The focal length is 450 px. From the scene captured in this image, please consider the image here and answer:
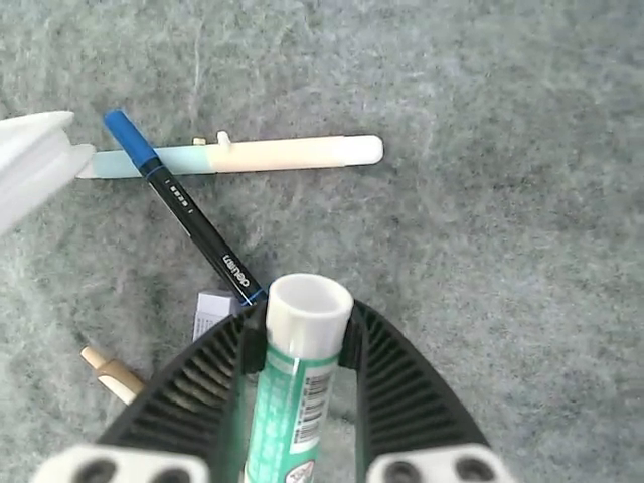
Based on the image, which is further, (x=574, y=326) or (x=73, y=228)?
(x=73, y=228)

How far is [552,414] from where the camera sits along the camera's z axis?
7.02 inches

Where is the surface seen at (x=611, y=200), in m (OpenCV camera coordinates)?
(0.106, -0.016, 0.173)

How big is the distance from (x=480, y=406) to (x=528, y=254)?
2.53 inches

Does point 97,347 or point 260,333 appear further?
point 97,347

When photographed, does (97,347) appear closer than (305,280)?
No

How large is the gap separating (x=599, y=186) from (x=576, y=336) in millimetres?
58

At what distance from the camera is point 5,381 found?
0.237 m

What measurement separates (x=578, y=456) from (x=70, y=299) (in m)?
0.238

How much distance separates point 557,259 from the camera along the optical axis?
0.178 metres

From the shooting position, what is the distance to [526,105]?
180 millimetres

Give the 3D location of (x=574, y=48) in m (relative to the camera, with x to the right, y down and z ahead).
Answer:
(0.094, -0.075, 0.176)

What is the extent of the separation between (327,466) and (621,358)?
0.416 ft

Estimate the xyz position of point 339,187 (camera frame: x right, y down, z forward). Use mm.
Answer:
(3, -24, 196)

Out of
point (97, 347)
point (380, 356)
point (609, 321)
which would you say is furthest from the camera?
point (97, 347)

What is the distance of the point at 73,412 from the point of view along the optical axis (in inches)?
9.04

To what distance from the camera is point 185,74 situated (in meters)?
0.214

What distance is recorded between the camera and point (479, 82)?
0.183 metres

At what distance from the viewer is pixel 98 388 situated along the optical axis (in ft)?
0.745

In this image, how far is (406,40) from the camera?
0.190m

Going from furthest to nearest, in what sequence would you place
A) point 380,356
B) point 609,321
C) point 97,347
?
point 97,347, point 609,321, point 380,356

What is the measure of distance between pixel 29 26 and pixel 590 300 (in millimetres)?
297

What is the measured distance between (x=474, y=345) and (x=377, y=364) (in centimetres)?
9.2
